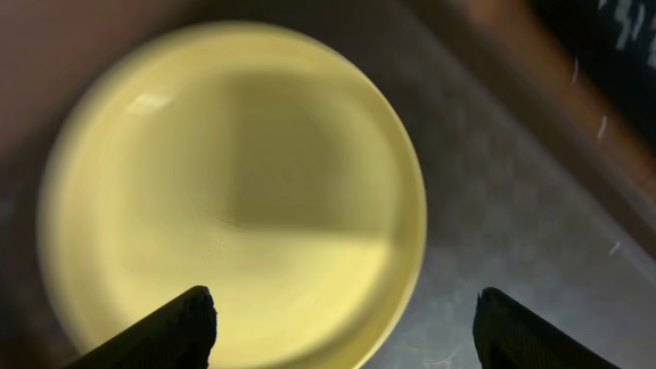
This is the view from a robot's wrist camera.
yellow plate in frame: yes
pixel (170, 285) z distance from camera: 20cm
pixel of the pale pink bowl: no pale pink bowl visible
